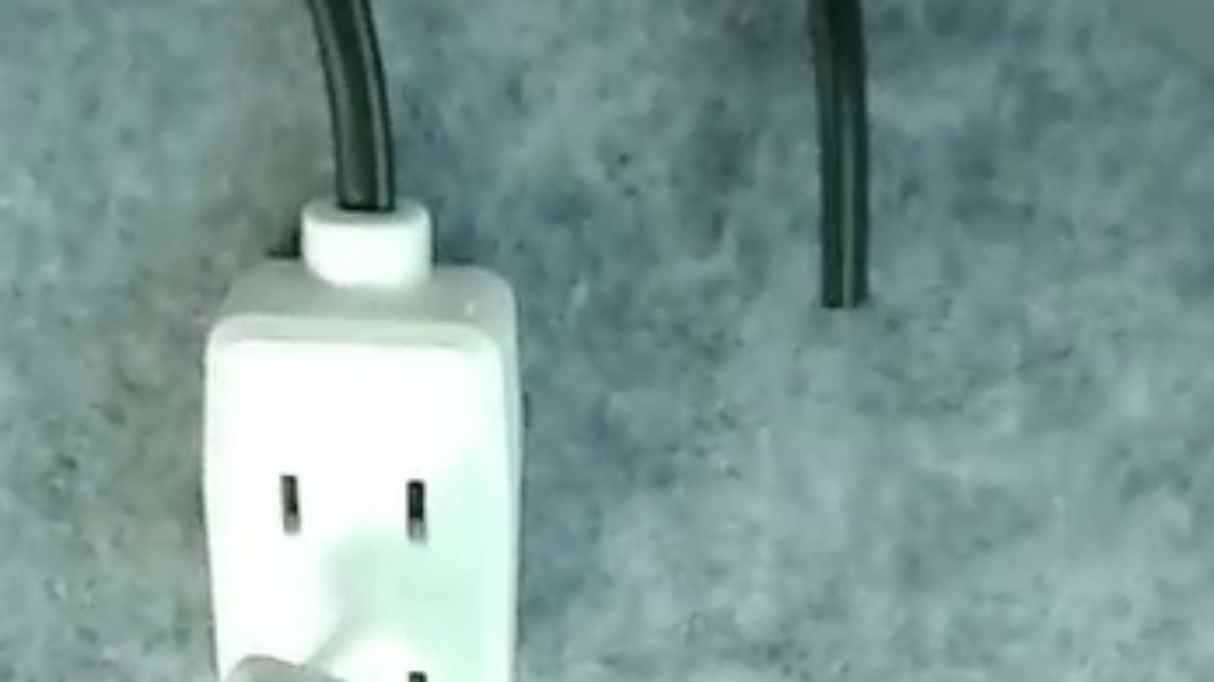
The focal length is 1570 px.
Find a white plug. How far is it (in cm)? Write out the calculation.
Location: (358, 358)
Edge pixels: (204, 459), (519, 459)
Size in pixels = 519 − 204 = 315 px
True size ≈ 2.9 cm
Depth = focal length × true size ÷ size in pixels = 1570 × 2.9 ÷ 315 = 14.5 cm
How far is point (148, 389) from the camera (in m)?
0.16
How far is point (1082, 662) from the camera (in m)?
0.17
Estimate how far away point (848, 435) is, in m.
0.16
